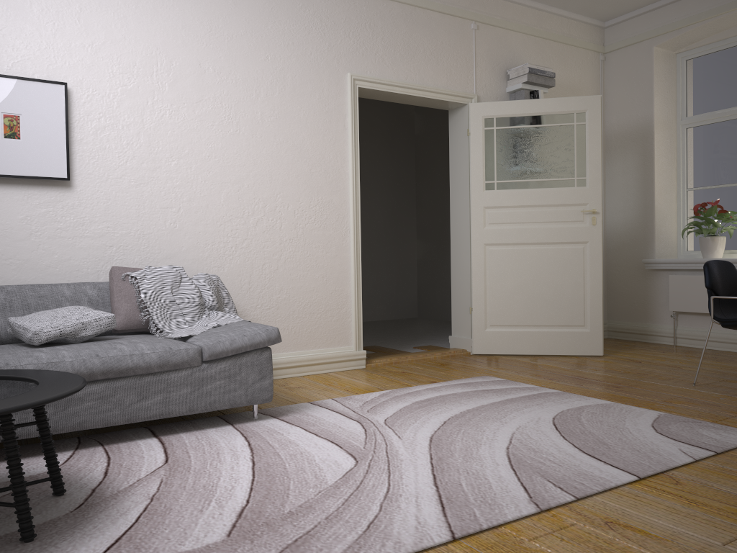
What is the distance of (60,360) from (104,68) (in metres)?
2.03

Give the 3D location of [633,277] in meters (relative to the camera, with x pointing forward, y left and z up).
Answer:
(6.31, -2.37, 0.00)

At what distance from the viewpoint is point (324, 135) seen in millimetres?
4774

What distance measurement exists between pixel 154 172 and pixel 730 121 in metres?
5.02

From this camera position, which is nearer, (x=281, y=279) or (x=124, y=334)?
(x=124, y=334)

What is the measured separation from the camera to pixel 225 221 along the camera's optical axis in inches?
172

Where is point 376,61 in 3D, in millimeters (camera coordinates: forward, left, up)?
(5013, 136, 1694)

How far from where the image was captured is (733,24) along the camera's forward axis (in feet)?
18.6

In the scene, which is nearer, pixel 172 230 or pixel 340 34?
pixel 172 230

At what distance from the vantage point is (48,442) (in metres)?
2.26

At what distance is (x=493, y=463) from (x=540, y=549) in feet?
2.43

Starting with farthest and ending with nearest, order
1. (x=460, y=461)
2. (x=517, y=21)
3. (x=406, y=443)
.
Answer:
1. (x=517, y=21)
2. (x=406, y=443)
3. (x=460, y=461)

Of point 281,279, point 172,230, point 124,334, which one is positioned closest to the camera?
point 124,334

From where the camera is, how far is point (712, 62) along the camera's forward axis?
6.00 m

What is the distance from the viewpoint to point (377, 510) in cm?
211

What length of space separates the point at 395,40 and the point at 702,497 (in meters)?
4.07

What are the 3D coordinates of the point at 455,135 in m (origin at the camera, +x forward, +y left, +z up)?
(5.67, -0.55, 1.26)

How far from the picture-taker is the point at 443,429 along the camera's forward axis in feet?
10.2

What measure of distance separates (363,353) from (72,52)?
2804 mm

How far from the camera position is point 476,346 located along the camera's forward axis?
551 cm

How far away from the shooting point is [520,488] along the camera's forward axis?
90.2 inches

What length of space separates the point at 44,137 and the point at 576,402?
11.3 feet

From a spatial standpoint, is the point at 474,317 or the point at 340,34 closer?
the point at 340,34
